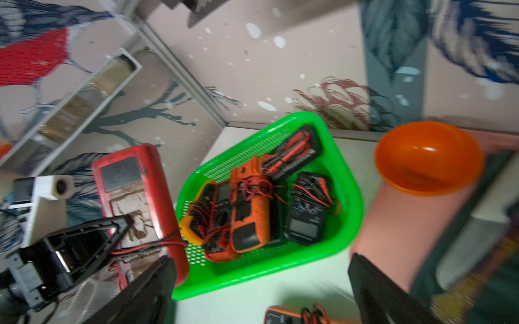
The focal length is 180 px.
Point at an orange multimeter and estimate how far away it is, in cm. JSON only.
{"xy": [251, 187], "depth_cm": 34.8}
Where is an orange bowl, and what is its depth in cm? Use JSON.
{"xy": [429, 159], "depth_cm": 27.1}
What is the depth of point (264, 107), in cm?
57.5
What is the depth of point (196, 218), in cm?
40.1
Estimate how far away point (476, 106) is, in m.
0.280
